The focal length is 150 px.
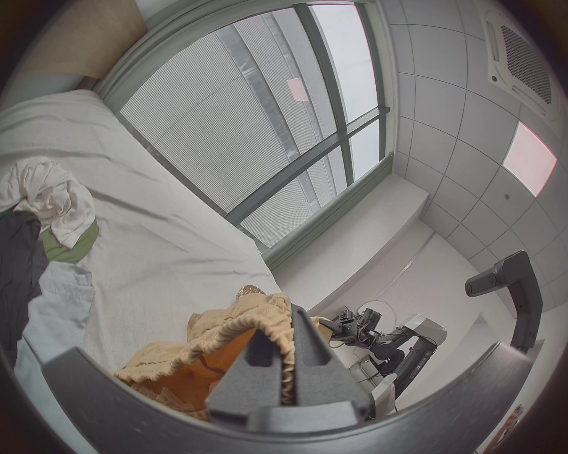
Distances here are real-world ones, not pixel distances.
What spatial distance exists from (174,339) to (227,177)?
130.3 centimetres

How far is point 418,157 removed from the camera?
167.3 centimetres

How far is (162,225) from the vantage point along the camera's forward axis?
52.3 centimetres

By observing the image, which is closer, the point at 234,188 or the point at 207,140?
the point at 207,140

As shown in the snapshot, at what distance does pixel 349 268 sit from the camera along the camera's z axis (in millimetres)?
1949

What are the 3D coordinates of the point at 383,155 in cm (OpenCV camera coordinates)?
(173.0, -126.5, 223.3)

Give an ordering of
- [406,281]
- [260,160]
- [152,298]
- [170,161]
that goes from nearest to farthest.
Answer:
[152,298]
[170,161]
[260,160]
[406,281]

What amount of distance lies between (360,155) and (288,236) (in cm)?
159.9

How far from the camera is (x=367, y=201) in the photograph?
2325mm

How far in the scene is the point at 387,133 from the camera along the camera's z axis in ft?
6.211

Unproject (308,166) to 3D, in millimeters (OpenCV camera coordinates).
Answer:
(259, -644, 1552)

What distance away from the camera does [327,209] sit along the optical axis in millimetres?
2032

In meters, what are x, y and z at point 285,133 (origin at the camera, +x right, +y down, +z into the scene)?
(0.008, -0.902, 1.329)

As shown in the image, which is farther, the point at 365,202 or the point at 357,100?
the point at 365,202

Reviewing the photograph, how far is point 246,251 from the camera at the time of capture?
1.304 meters

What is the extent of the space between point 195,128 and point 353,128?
1.676m

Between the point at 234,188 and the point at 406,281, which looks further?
the point at 406,281

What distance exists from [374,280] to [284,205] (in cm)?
203.1

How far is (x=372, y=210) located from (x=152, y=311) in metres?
2.644

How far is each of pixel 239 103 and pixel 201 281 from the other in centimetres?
124.3

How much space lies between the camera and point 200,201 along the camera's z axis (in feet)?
3.662

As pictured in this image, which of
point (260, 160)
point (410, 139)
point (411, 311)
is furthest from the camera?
point (411, 311)

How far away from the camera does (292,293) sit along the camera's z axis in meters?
2.046
